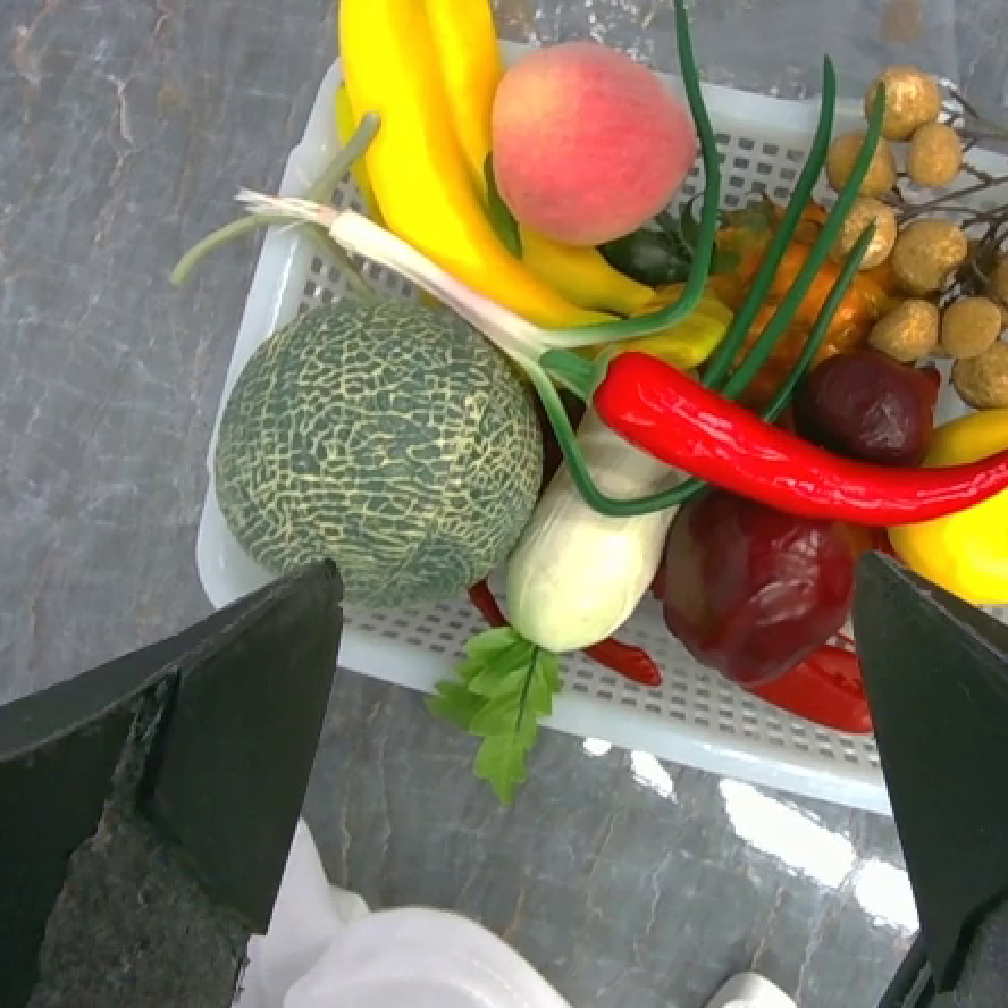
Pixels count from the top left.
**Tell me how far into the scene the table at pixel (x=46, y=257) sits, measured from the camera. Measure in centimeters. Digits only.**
48.6

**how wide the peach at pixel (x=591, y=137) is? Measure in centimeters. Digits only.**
7.3

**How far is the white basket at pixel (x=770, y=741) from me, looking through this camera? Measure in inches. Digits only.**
14.2

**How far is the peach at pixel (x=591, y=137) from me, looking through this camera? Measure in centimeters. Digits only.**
30.8

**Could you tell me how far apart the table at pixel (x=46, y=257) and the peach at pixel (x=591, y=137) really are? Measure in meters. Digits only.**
0.351

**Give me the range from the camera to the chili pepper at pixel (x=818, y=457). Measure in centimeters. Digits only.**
29.4

